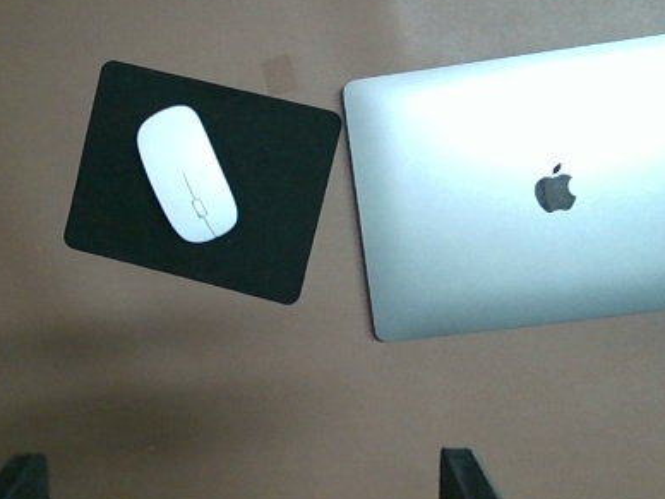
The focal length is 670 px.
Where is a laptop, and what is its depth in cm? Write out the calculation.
Location: (561, 186)
Edges: (540, 54), (572, 320)
Apparent size = sqrt((572 - 540)**2 + (320 - 54)**2) = 268 px
Real size ~ 20.8 cm
Depth = focal length * real size / apparent size = 670 * 20.8 / 268 = 52.0 cm
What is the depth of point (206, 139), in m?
0.530
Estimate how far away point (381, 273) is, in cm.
53.3
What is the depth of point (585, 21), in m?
0.511
